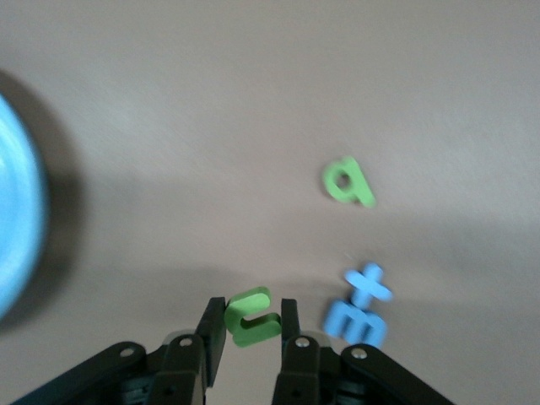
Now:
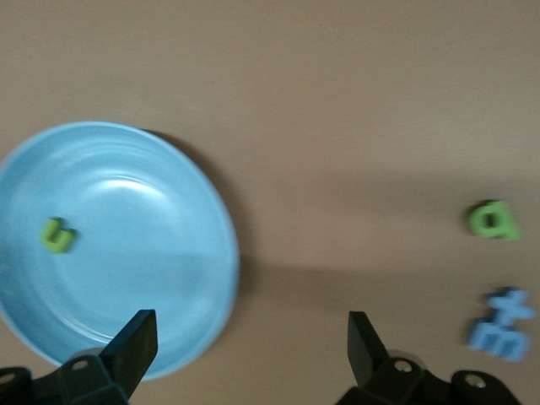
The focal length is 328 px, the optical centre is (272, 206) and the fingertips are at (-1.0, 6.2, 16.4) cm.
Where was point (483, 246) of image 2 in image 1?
[339, 212]
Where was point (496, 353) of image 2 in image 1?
[354, 340]
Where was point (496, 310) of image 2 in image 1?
[353, 288]
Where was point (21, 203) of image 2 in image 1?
out of view
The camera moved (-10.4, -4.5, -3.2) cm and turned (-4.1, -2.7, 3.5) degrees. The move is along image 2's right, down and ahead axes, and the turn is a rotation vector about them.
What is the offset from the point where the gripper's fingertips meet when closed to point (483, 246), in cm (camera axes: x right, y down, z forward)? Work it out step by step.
Match in image 1: (339, 212)
Lens distortion: small
With the camera's turn undone = (339, 212) rotated by (4.1, 2.7, -3.5) degrees = (355, 184)
Parallax in x = 355 − 483 = -128 px
Pixels from centre = 355 − 272 = 83 px
Depth = (focal length × move right − pixels from centre × move ahead) ÷ parallax = (328 × (-10.4) − 83 × (-3.2)) ÷ (-128) = (-3411.2 − (-265.6)) ÷ (-128) = -3145.6 ÷ (-128) = 24.6 cm
Right of the camera ≈ 16.1 cm
Down from the camera ≈ 3.0 cm
From the fingertips = (right, down, depth) − fingertips = (16.1, 3.0, 24.6) − (-1.0, 6.2, 16.4) = (17.1, -3.2, 8.2) cm
If I closed now, would that point be between the fingertips? no
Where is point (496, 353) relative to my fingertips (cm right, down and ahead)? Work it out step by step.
Match in image 1: (354, 340)
Lens distortion: small
With the camera's turn undone = (354, 340) rotated by (4.1, 2.7, -3.5) degrees = (376, 309)
Parallax in x = 376 − 496 = -120 px
Pixels from centre = 376 − 272 = 104 px
Depth = (focal length × move right − pixels from centre × move ahead) ÷ parallax = (328 × (-10.4) − 104 × (-3.2)) ÷ (-120) = (-3411.2 − (-332.8)) ÷ (-120) = -3078.4 ÷ (-120) = 25.7 cm
Right of the camera ≈ 17.7 cm
Down from the camera ≈ 11.7 cm
From the fingertips = (right, down, depth) − fingertips = (17.7, 11.7, 25.7) − (-1.0, 6.2, 16.4) = (18.7, 5.5, 9.3) cm
If I closed now, would that point be between the fingertips? no
